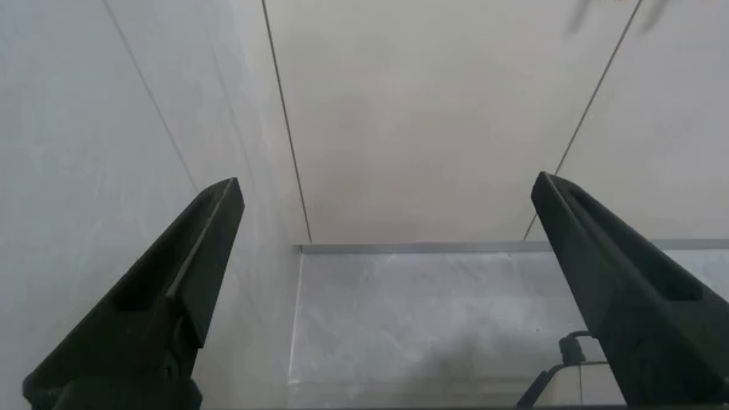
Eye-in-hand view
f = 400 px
**Question:** How far is the spot at pixel [485, 124] from me, looking through this camera?
**Answer:** approx. 51.9 cm

**Question:** Verify: the spot at pixel [200, 114] has smaller depth from the camera than the spot at pixel [278, 193]. Write 1 for yes and 0 for no.
**Answer:** 1

**Question:** Tell me the distance from the viewpoint to the spot at pixel [645, 20].
**Answer:** approx. 41.8 cm

**Question:** Between the spot at pixel [627, 157] and the spot at pixel [552, 0], which is nearer the lens?
**Answer:** the spot at pixel [552, 0]

**Question:** What's the distance from my viewpoint to the spot at pixel [523, 341]?
**Answer:** approx. 71.2 cm

**Question:** Quick check: how far is the spot at pixel [645, 20] from the spot at pixel [523, 341]?
**Answer:** approx. 53.3 cm

